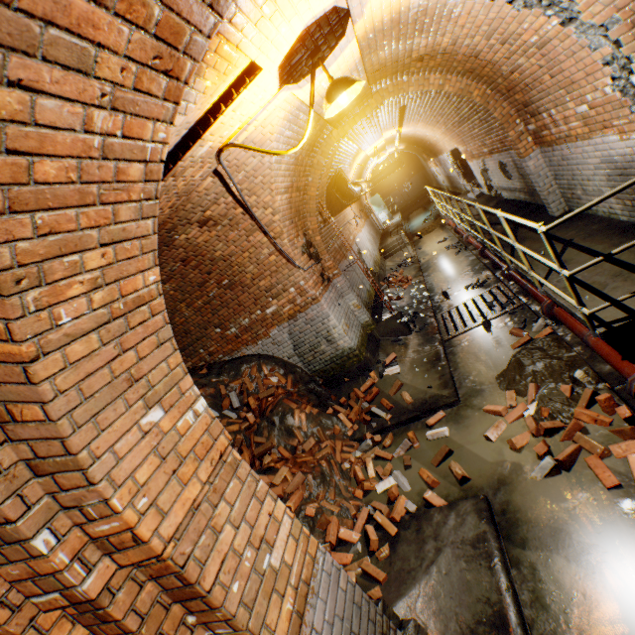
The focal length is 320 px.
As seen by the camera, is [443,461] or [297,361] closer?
[443,461]

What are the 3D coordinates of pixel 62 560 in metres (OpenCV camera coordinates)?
(-1.07, 1.02, 1.33)

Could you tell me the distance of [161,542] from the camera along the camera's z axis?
4.67ft

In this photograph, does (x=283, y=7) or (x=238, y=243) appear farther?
(x=238, y=243)

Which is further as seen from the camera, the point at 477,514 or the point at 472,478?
the point at 472,478

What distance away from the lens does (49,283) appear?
1090 mm

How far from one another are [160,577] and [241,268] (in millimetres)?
5115

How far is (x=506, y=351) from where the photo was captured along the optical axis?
5297 millimetres

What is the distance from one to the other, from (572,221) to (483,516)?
506 cm

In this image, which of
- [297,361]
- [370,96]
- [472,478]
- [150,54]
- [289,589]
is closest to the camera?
[150,54]

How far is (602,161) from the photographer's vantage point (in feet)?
13.7

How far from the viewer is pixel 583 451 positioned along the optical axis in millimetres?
3295

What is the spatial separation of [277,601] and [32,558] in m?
1.21

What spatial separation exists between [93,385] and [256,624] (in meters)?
1.45

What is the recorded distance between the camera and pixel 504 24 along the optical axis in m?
3.51

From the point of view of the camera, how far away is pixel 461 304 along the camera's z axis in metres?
7.62

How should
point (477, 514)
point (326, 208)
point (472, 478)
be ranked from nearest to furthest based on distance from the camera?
point (477, 514) → point (472, 478) → point (326, 208)

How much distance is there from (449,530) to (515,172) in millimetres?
7581

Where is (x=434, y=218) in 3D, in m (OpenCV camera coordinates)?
(6.94, -5.87, 18.89)

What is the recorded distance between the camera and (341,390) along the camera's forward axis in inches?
267

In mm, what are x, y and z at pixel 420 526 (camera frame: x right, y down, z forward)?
(1152, 2343, 3562)

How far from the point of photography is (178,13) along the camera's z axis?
100cm

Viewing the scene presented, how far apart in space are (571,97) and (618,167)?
1048 mm
